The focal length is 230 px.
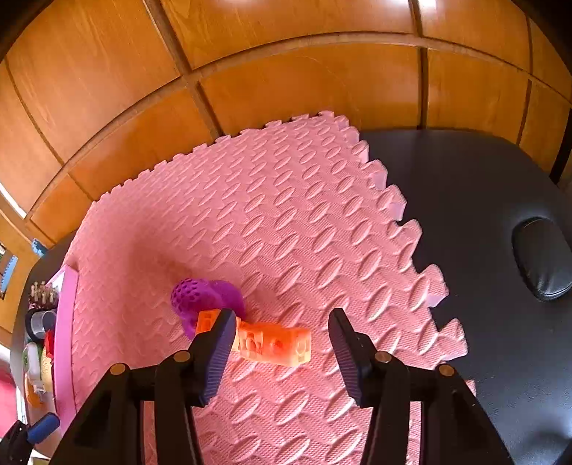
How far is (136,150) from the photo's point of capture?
0.36 meters

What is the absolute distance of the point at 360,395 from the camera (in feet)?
0.20

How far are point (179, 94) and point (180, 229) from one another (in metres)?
0.24

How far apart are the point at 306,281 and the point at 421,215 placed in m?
0.12

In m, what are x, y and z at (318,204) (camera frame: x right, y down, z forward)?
(0.031, -0.027, 0.213)

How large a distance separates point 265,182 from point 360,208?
0.11 m

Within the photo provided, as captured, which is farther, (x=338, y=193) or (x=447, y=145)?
(x=447, y=145)

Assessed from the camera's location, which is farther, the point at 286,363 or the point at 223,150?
the point at 223,150

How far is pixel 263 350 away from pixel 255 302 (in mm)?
50

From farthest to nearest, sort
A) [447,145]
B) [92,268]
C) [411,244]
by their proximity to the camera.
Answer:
[447,145] > [92,268] > [411,244]

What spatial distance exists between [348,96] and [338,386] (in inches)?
15.66

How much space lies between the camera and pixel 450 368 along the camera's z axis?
59mm

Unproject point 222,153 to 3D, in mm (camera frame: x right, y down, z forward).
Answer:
(-97, -124, 328)

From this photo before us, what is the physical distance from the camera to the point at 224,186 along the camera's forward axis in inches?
10.57

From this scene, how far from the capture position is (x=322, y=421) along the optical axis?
0.10 m

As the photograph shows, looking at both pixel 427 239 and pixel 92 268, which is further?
pixel 92 268

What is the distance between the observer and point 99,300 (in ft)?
0.67

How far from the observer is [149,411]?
0.383 ft

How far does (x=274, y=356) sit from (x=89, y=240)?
406 mm

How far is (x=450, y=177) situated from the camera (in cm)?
22.1

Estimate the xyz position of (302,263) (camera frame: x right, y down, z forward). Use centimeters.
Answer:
(1.3, 2.5, 17.7)

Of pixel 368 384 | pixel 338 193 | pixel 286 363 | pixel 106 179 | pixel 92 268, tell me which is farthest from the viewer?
pixel 106 179

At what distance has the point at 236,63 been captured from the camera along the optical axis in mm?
273
